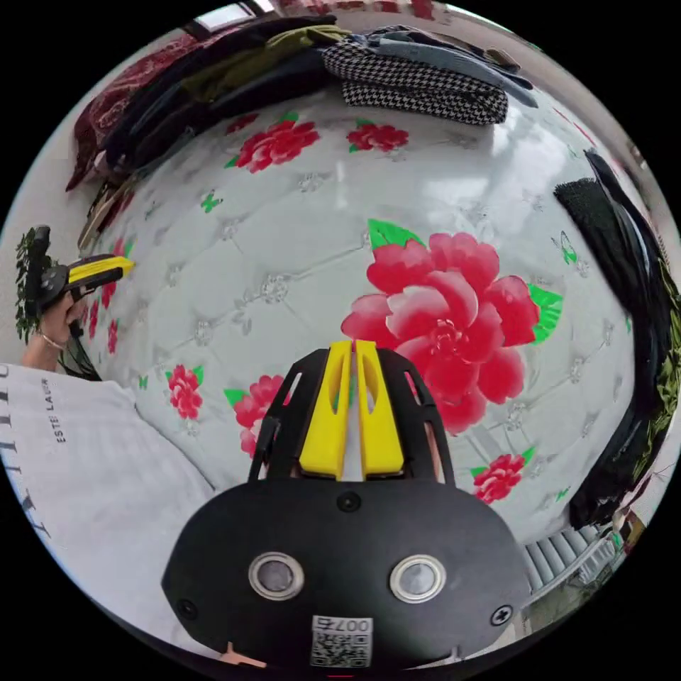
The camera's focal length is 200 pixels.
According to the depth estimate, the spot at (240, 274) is 0.204 meters from the camera.
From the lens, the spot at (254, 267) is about 0.200 meters away.
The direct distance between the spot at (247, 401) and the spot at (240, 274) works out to 0.145 meters.
